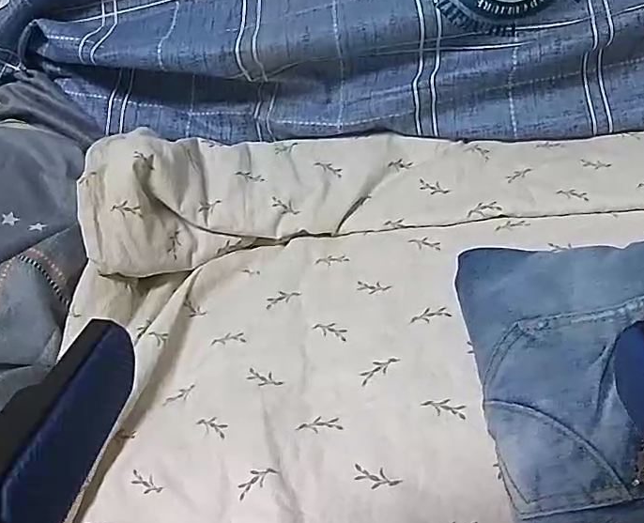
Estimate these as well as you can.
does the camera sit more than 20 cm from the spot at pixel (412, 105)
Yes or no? yes
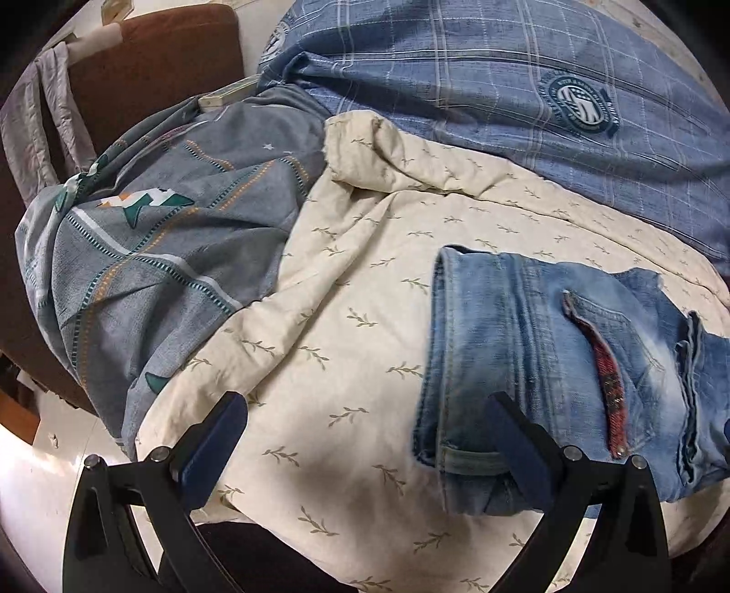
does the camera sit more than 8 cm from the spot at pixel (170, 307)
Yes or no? yes
